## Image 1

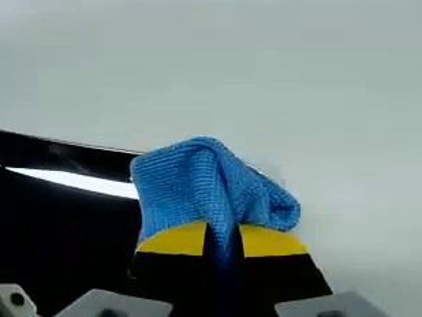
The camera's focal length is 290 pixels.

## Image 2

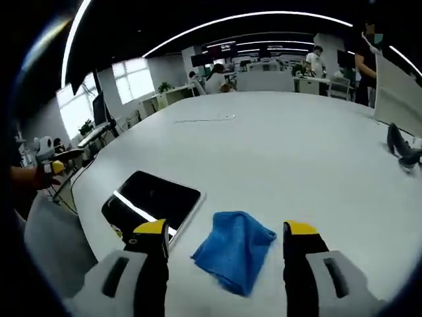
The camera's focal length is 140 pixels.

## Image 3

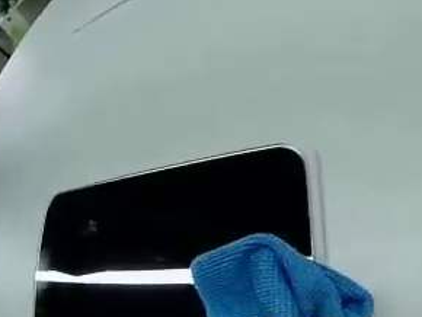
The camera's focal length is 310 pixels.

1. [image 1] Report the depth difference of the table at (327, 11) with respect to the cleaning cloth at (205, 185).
5.6 cm
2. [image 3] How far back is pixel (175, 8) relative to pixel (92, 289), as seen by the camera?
14.1 cm
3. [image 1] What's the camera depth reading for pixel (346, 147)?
14.6 cm
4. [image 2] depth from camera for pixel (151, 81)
432.0 cm
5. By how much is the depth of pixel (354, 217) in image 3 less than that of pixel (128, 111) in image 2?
371.2 cm
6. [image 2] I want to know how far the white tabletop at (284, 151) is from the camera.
29.2 cm
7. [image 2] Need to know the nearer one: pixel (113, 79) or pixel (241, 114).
Pixel (241, 114)
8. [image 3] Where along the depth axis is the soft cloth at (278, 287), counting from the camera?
10.4 cm
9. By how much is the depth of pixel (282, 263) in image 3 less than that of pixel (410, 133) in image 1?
3.0 cm
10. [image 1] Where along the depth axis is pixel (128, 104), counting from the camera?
17.9 cm
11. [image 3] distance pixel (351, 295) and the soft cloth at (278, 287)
3.0 cm
